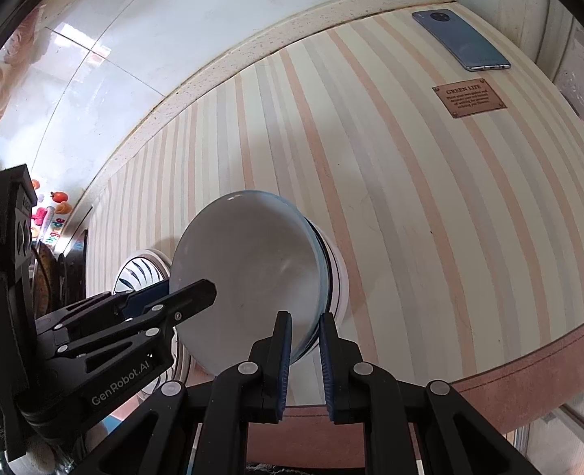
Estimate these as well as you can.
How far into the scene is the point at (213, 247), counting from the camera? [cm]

17.2cm

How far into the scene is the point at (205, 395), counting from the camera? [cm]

6.5cm

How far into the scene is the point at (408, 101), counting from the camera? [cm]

21.5cm

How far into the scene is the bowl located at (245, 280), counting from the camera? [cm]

18.7cm

